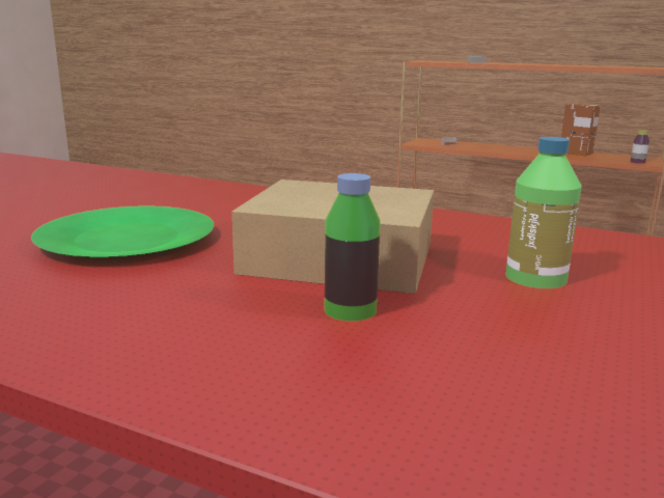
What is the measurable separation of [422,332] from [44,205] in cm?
67.4

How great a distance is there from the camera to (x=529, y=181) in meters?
0.638

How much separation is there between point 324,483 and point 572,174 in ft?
1.410

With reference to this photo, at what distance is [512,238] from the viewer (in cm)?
67.1

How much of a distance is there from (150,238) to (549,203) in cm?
48.6

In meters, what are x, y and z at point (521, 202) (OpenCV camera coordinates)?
(0.201, -0.049, 0.648)

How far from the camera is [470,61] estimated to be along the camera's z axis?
2.174m

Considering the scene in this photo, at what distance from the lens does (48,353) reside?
0.506 m

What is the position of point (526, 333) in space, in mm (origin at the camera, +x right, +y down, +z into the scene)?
(176, 77, 554)

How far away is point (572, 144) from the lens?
212.2 centimetres

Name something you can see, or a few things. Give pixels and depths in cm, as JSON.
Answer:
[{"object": "plate", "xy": [122, 231], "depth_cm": 81.3}, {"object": "box", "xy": [298, 229], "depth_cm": 64.6}, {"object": "bottle", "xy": [352, 251], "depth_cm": 55.1}]

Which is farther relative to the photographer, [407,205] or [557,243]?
[407,205]

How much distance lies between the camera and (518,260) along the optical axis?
0.664 metres

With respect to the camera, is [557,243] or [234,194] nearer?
[557,243]

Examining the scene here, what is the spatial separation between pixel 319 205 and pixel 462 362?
10.26 inches

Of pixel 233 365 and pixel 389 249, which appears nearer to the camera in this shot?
pixel 233 365

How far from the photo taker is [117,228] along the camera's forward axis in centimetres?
82.6

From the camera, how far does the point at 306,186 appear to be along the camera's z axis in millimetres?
776
